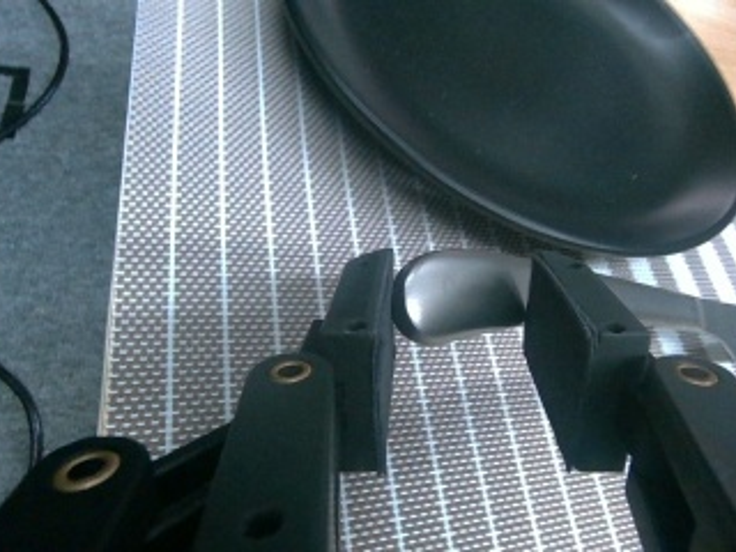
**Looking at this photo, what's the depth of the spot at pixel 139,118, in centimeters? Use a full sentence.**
The spot at pixel 139,118 has a depth from the camera of 15.3cm.

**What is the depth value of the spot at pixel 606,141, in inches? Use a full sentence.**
From the viewpoint of this photo, the spot at pixel 606,141 is 8.0in away.

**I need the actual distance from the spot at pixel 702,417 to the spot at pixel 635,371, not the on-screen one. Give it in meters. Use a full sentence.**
The vector from the spot at pixel 702,417 to the spot at pixel 635,371 has a length of 0.015m.

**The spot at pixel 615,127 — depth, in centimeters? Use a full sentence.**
The z-distance from the camera to the spot at pixel 615,127 is 21.1cm.

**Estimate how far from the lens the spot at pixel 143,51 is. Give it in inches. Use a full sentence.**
The estimated depth of the spot at pixel 143,51 from the camera is 6.5in.

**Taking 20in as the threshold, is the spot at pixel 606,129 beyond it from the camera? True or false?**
False

